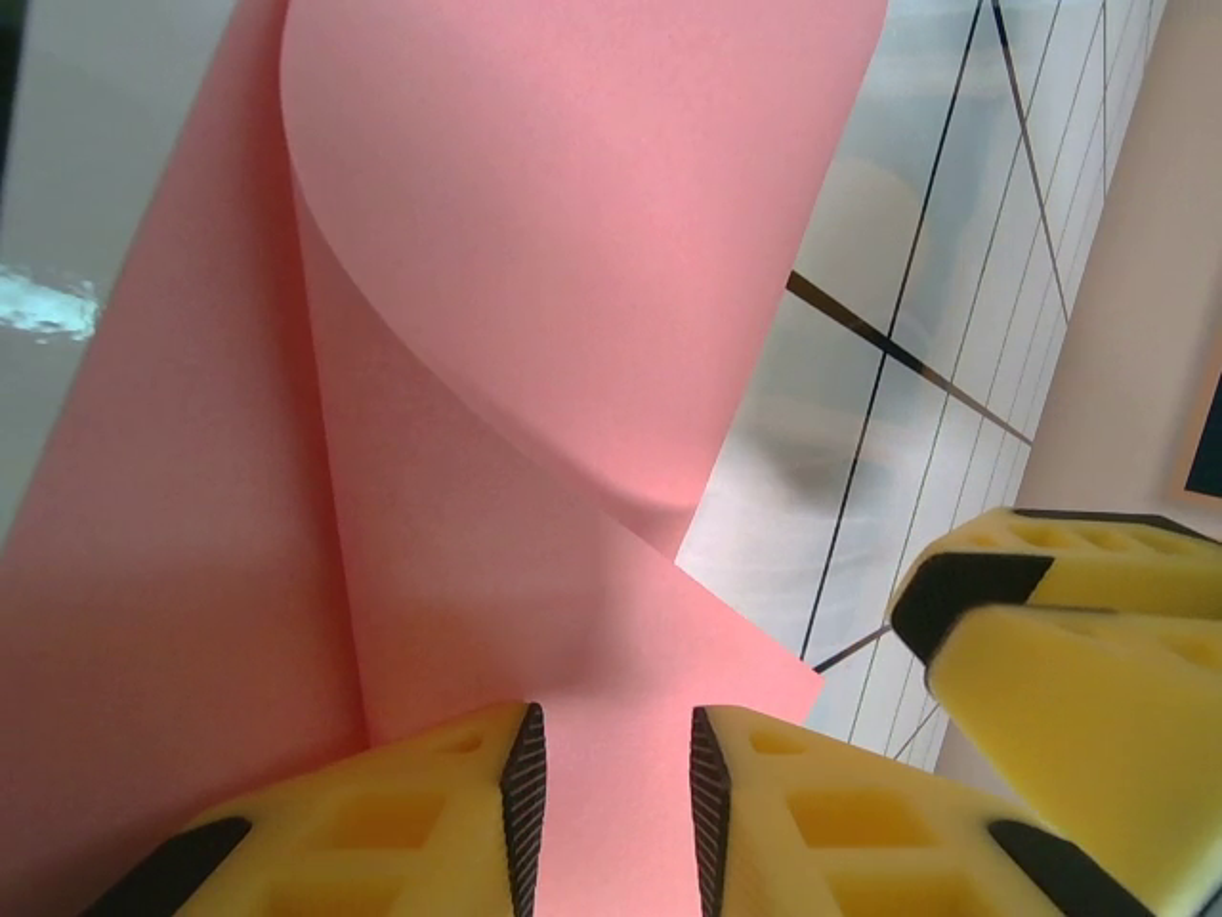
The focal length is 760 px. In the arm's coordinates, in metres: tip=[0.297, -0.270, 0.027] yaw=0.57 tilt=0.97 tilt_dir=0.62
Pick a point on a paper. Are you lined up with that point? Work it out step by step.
Paper: pixel (573, 289)
Going straight down, the gripper lands at: (539, 697)
Offset right in the picture ≈ 0.014 m
Offset up in the picture ≈ 0.052 m
Picture right, in the arm's axes = (cos(yaw), sin(yaw)) = (cos(0.57), sin(0.57)) = (0.842, 0.540)
Picture up, in the arm's axes = (-sin(yaw), cos(yaw)) = (-0.540, 0.842)
Move = offset right × picture right + offset up × picture up = 0.014 × (0.842, 0.540) + 0.052 × (-0.540, 0.842) = (-0.016, 0.051) m
Target = tip + move = (0.297, -0.270) + (-0.016, 0.051) = (0.281, -0.219) m
Distance to move = √((-0.016)² + 0.051²) = 0.053 m
Lined up (within 0.02 m)? 0.053 ≥ 0.02, so no
